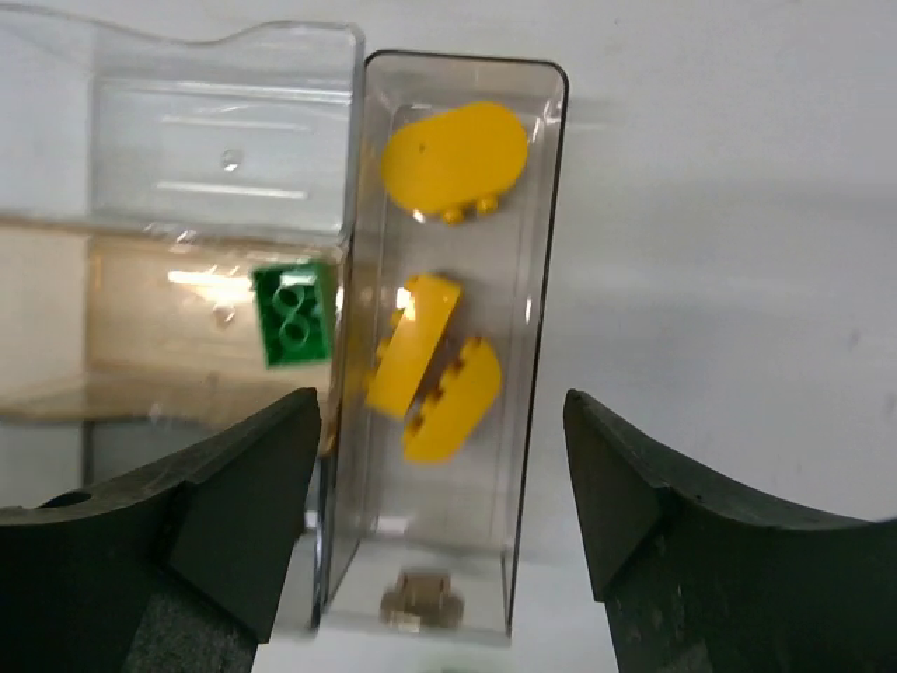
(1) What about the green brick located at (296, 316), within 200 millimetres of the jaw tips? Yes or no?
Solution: yes
